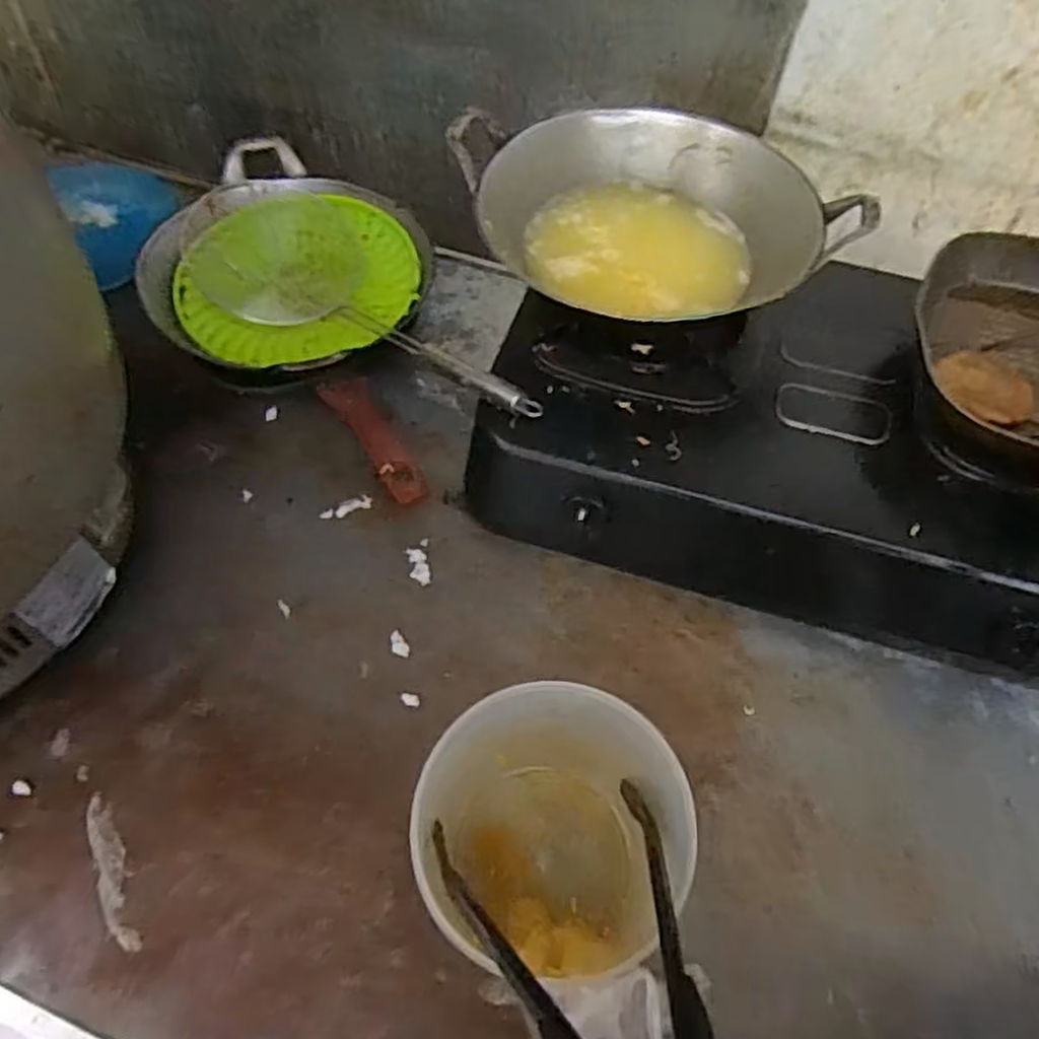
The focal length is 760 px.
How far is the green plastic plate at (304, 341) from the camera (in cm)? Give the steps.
Opposite edges: (171, 296), (421, 267)
Actual size: about 25.8 cm
Apparent size = sqrt((421 - 171)^2 + (296 - 267)^2) = 252 px
Distance from the camera = focal length * actual size / apparent size = 760 * 25.8 / 252 = 77.8 cm
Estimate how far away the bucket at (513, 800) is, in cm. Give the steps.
Opposite edges: (583, 684), (583, 978)
Actual size: about 19.3 cm
Apparent size = 978 - 684 = 294 px
Distance from the camera = focal length * actual size / apparent size = 760 * 19.3 / 294 = 49.9 cm
